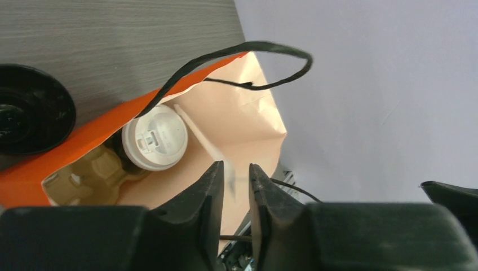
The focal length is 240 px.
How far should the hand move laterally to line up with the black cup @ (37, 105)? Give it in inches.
9.4 to the left

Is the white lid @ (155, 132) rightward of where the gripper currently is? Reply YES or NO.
NO

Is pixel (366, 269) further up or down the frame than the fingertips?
down

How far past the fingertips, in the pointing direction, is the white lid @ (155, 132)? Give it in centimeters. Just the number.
12.3

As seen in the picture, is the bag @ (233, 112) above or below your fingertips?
above

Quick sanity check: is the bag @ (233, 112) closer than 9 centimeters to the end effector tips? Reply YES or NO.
NO

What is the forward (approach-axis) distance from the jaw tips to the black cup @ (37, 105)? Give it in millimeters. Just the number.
132

